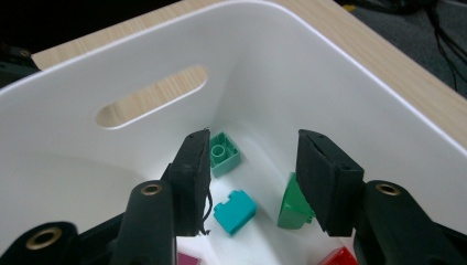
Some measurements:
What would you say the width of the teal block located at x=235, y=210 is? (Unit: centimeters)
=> around 3.2 cm
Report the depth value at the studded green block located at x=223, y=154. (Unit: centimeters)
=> around 22.6 cm
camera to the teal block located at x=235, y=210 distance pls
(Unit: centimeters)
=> around 19.6 cm
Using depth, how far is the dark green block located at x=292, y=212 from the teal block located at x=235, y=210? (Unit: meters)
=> around 0.046 m
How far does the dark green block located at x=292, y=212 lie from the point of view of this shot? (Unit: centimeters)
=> around 17.9 cm
